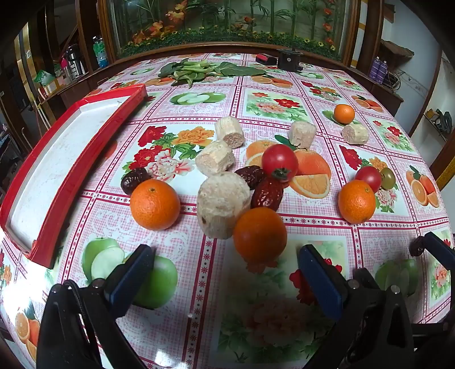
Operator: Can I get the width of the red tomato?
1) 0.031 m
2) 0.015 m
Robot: 1
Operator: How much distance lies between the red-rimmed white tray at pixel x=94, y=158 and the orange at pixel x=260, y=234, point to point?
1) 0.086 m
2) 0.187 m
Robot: 2
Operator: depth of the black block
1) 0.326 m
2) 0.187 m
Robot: 1
